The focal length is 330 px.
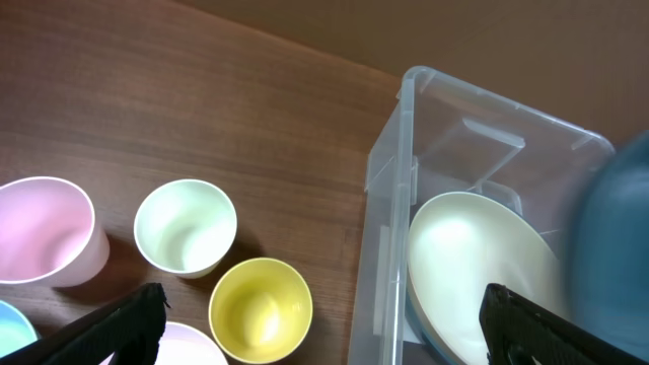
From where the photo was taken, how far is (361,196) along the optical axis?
0.414 m

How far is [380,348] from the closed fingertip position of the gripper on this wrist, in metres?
0.170

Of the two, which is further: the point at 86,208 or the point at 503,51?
the point at 503,51

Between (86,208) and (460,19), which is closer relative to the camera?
(86,208)

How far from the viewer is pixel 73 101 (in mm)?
361

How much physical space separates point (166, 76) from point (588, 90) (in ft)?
2.030

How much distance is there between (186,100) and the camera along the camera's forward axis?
15.84 inches

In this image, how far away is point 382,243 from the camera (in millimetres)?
285

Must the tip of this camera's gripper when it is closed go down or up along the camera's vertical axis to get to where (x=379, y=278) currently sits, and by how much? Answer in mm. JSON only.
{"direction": "down", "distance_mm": 48}

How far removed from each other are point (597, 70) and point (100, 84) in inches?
26.31

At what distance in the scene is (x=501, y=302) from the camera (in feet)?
0.278

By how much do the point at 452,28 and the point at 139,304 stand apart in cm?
49.5

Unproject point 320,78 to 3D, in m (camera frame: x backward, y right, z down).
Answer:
(-0.484, -0.008, -0.154)

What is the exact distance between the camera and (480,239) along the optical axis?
0.413m

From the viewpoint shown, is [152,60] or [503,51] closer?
[152,60]

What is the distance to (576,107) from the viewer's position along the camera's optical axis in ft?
1.780

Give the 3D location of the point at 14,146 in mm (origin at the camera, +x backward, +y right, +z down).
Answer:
(-323, -309, -36)

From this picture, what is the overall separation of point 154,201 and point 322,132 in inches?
9.39

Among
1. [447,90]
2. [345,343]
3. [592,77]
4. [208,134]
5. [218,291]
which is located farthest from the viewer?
[592,77]

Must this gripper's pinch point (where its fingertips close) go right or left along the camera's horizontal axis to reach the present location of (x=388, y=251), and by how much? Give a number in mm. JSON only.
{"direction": "right", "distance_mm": 50}

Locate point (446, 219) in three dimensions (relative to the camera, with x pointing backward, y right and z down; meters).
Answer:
(-0.403, 0.148, 0.044)

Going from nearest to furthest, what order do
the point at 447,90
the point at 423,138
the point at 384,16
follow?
the point at 447,90
the point at 423,138
the point at 384,16

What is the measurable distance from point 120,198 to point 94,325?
0.307 m

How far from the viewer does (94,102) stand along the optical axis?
36.8 cm

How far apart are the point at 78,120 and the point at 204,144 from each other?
0.433ft

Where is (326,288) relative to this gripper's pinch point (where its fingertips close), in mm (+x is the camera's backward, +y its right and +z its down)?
(-254, 1, 78)

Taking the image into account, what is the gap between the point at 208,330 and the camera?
0.986ft
